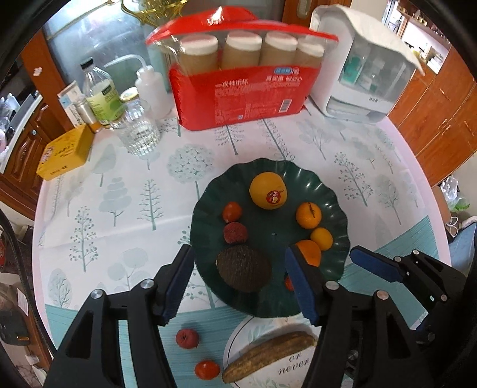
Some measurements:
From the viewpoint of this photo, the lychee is 245 mm away.
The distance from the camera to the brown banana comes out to 177 mm.
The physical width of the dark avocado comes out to 72 mm.
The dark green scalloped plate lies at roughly 276 mm from the camera.
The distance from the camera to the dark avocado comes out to 198 mm.
